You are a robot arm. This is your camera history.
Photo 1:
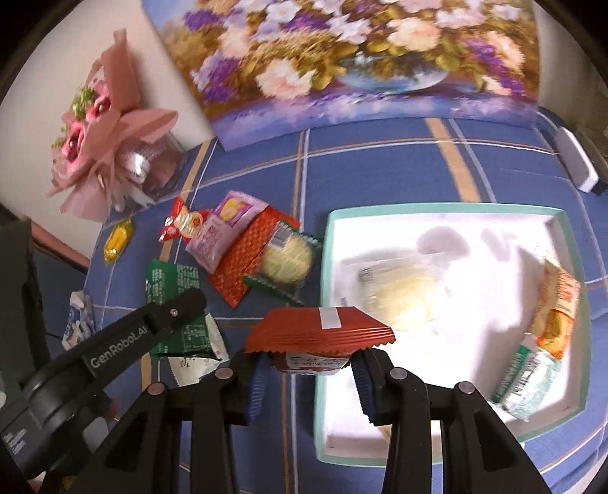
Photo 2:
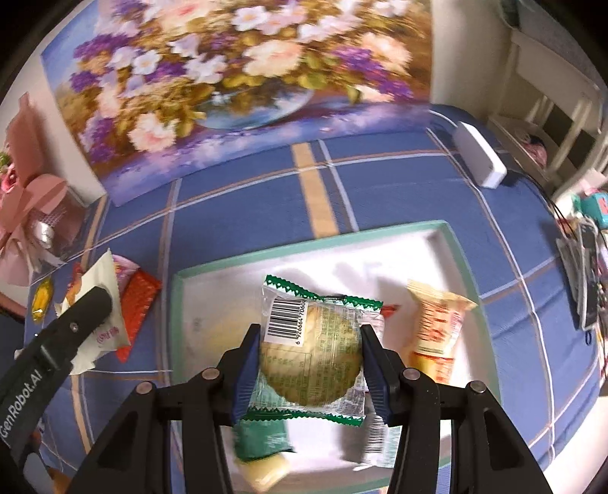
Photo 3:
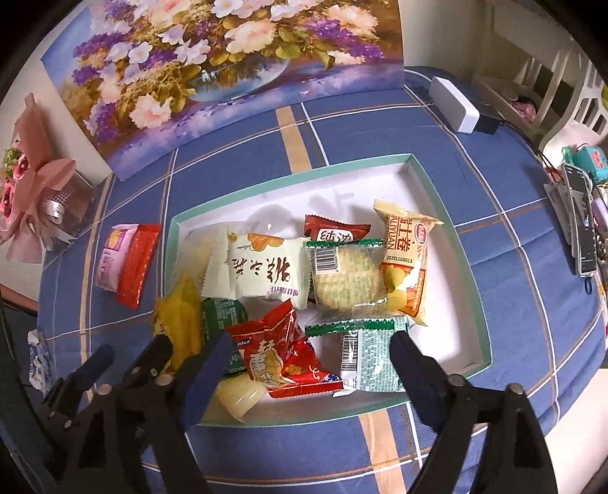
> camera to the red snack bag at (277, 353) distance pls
Close to 14.8 centimeters.
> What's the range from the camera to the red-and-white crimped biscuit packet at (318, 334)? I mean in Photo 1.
About 9.0 centimeters from the camera.
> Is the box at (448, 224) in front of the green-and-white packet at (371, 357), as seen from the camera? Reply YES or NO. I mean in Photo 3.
NO
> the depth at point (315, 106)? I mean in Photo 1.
Around 29.4 centimeters.
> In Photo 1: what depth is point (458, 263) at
Its depth is about 19.3 centimeters.
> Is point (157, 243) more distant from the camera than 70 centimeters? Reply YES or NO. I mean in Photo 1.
NO
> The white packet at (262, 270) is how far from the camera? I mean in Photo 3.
I'd estimate 18.2 centimeters.
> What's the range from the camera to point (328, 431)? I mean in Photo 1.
Estimated at 17.3 centimeters.
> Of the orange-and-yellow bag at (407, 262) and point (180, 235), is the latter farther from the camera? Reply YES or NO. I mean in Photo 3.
YES
